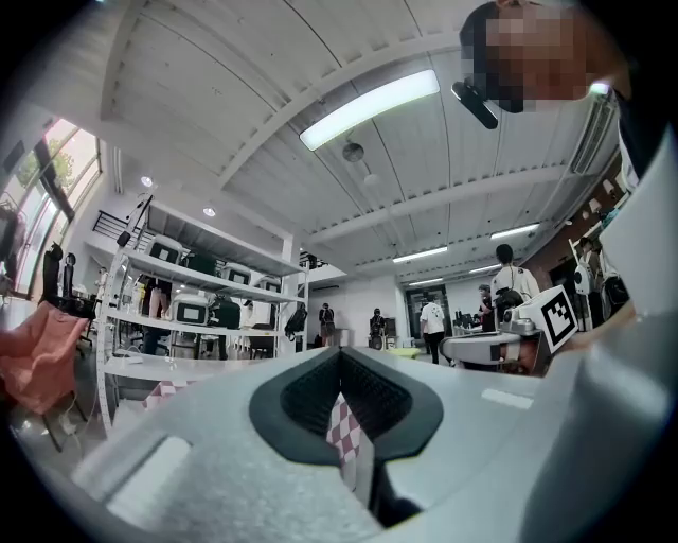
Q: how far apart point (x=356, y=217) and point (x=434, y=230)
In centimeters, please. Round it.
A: Best guess: 181 centimeters.
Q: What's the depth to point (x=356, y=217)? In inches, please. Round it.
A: Somewhere near 111 inches.
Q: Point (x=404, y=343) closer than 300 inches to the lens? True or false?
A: true
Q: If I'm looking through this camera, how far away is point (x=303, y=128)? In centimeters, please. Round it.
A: 133 centimeters.
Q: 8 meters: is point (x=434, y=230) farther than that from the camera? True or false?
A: false
